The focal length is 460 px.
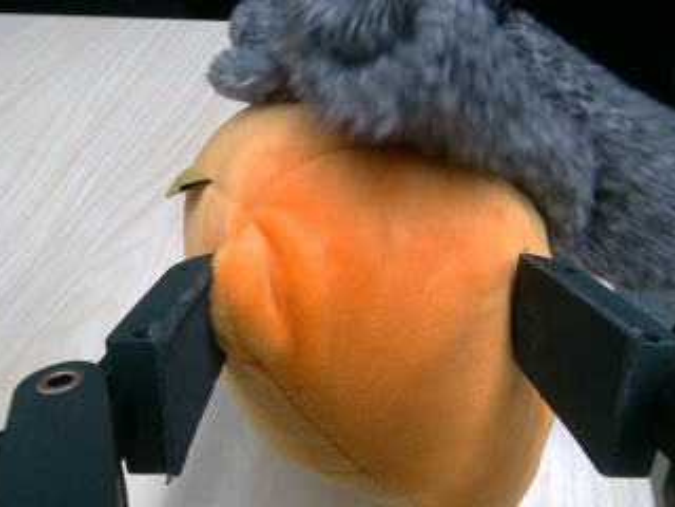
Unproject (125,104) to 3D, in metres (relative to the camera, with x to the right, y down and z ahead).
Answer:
(-0.160, -0.112, 0.340)

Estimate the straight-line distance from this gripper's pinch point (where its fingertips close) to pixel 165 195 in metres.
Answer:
0.195

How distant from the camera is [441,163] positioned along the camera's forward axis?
92 mm

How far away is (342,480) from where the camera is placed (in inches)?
4.37

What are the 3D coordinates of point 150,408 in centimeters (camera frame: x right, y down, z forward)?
(-2.8, 2.3, 6.7)

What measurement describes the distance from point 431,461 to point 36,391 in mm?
83

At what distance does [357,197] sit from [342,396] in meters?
0.044

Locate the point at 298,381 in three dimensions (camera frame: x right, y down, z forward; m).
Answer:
(-0.009, 0.028, 0.100)

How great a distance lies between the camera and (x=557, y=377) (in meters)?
0.083

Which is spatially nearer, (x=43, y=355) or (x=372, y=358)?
(x=372, y=358)

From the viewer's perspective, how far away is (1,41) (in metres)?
0.431

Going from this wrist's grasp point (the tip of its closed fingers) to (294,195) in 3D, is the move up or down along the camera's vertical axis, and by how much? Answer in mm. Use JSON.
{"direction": "up", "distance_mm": 19}

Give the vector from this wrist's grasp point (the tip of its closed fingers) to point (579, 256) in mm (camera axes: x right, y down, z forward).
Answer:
(59, -7, 14)

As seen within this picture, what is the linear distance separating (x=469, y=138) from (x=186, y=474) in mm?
152

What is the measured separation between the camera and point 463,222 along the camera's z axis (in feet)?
0.296

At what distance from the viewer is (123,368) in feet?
0.217

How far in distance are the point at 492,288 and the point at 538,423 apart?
0.112ft

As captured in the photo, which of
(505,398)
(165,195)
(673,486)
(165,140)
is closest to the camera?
(673,486)

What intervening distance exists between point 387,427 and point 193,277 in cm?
5.5

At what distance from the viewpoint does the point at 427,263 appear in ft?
0.287

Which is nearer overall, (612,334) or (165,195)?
(612,334)

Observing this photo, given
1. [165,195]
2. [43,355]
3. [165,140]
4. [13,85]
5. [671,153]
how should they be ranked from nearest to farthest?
[671,153] < [43,355] < [165,195] < [165,140] < [13,85]

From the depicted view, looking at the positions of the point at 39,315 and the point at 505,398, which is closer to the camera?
the point at 505,398

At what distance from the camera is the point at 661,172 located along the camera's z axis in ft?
0.396

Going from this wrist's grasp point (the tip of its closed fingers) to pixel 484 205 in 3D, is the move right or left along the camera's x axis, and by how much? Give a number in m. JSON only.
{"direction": "right", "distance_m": 0.022}

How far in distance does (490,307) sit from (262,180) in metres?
0.052

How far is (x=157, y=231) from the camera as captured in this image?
0.820ft
